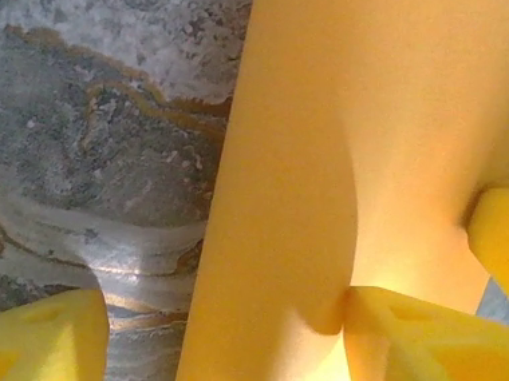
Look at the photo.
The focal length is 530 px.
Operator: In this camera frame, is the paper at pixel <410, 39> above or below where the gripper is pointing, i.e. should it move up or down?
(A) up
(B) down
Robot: (A) up
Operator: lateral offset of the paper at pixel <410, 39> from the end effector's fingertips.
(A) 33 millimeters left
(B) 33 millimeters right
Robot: (B) 33 millimeters right
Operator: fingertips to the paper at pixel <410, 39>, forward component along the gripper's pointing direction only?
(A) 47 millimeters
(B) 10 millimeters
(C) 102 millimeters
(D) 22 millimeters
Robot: (D) 22 millimeters
